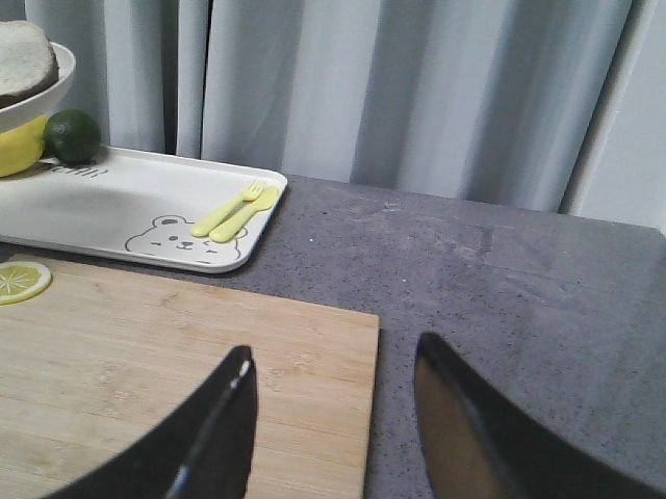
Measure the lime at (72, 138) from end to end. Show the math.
Actual size ≈ 6.8 cm
Endpoints: (72, 109), (72, 163)
Size in pixels = 163 - 109 = 54 px
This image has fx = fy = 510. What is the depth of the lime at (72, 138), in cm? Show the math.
Depth = focal length × actual size / size in pixels = 510 × 6.8 / 54 = 64.2 cm
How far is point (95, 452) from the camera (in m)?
0.29
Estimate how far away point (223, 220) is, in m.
0.57
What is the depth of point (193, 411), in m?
0.08
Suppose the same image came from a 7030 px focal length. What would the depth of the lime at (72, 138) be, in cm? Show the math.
Depth = focal length × actual size / size in pixels = 7030 × 6.8 / 54 = 885.3 cm
